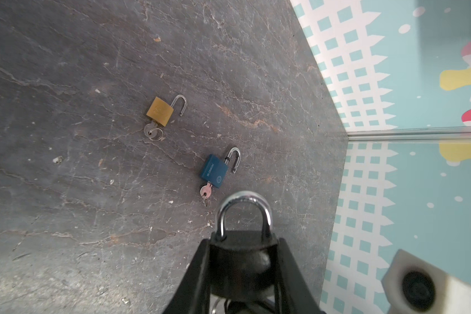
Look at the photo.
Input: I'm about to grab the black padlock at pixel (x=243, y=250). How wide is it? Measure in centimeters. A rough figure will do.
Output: 3 centimeters
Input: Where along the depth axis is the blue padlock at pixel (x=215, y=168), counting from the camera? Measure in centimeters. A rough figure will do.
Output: 27 centimeters
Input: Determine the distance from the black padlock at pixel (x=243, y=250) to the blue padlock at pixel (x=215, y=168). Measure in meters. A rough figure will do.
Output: 0.20 meters
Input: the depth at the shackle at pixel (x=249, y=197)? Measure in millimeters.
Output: 85 millimeters
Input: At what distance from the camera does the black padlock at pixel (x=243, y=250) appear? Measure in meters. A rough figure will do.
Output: 0.08 meters
